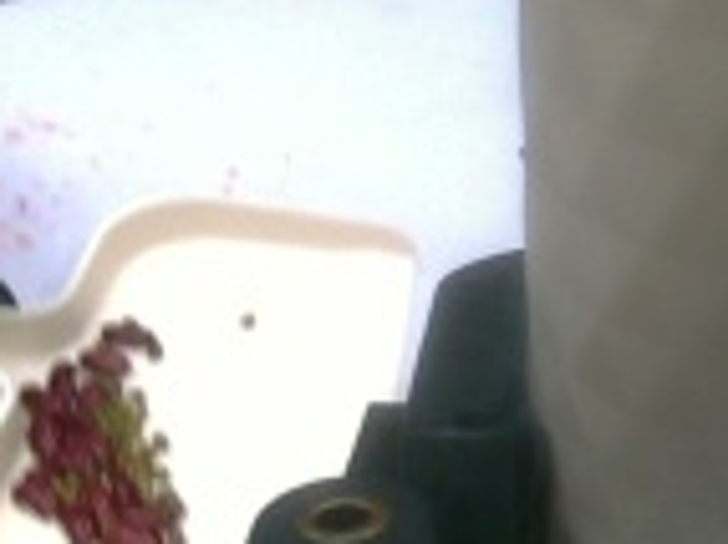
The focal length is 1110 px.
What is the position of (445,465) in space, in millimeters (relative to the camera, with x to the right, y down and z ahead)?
(6, 14, 77)

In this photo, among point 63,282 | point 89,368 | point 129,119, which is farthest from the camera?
point 129,119

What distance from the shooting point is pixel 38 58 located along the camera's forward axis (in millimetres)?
527

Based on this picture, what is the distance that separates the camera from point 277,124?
488mm

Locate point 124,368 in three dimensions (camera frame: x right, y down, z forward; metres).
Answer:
(-0.071, 0.030, 0.356)

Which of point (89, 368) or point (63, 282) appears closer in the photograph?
point (89, 368)

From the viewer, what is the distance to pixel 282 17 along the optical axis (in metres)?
0.568

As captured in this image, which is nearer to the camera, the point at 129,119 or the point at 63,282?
the point at 63,282

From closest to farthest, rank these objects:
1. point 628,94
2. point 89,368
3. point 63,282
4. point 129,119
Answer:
1. point 628,94
2. point 89,368
3. point 63,282
4. point 129,119

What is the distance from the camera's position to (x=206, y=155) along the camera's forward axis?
467 millimetres

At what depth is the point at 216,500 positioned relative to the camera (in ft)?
1.045

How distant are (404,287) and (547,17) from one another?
0.335m

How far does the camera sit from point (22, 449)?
33.0cm

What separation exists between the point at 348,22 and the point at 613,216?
52.0 centimetres

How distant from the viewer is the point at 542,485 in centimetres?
8.3

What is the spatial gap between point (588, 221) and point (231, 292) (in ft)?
1.086

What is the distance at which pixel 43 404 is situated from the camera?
1.109ft

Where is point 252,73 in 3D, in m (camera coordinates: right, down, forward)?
(-0.048, -0.089, 0.523)

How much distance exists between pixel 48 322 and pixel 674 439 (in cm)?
30.4

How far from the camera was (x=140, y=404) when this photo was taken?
346 mm

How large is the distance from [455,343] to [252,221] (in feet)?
1.055

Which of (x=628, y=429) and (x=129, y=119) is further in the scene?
(x=129, y=119)
